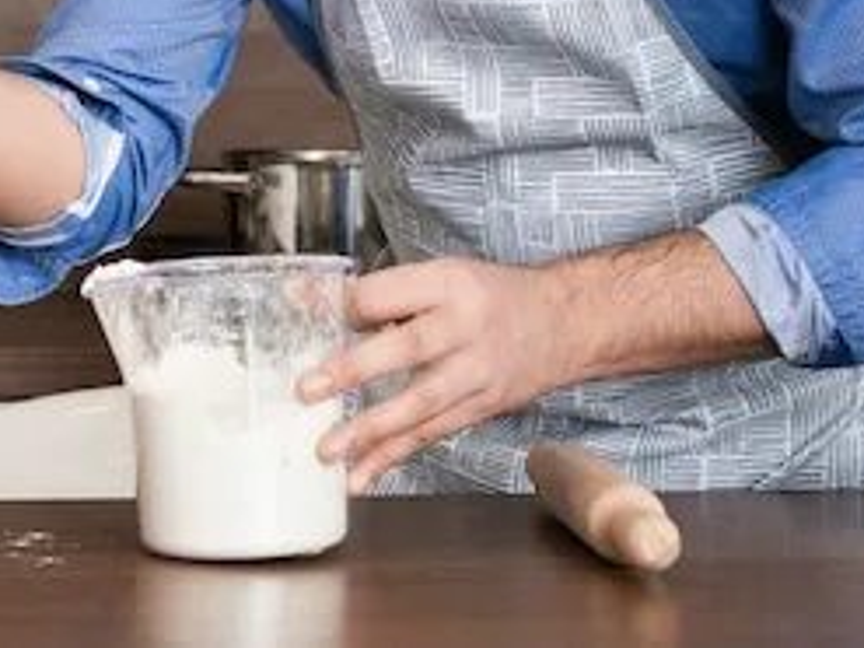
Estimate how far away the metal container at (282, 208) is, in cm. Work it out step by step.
Edge pixels: (180, 185), (365, 185)
Real span ≈ 15.8 cm
Span in the image = 365 − 180 = 185 px
Focal length ≈ 4710 px
Distance from the camera = focal length × real span ÷ span in the image = 4710 × 15.8 ÷ 185 = 402.3 cm
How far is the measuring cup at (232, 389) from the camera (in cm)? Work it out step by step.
Edge pixels: (215, 257), (215, 561)
Real span ≈ 15.2 cm
Span in the image = 561 − 257 = 304 px
Distance from the camera = focal length × real span ÷ span in the image = 4710 × 15.2 ÷ 304 = 235.5 cm
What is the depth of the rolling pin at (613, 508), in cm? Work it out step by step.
Edge pixels: (529, 450), (677, 561)
Real span ≈ 9.2 cm
Span in the image = √((677 − 529)² + (561 − 450)²) = 185 px
Distance from the camera = focal length × real span ÷ span in the image = 4710 × 9.2 ÷ 185 = 234.2 cm
